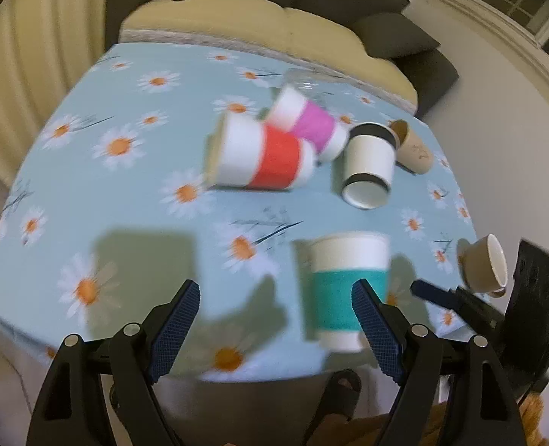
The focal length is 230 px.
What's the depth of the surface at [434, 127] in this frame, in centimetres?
75.9 centimetres or so.
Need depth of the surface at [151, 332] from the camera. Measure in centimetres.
Roughly 7.2 centimetres from the viewpoint.
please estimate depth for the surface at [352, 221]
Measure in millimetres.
Somewhere near 265 millimetres.
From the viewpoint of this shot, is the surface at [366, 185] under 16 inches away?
yep
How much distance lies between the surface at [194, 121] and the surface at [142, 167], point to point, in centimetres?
Roughly 8.9 centimetres in a straight line.
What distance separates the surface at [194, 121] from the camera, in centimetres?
About 25.4 centimetres.
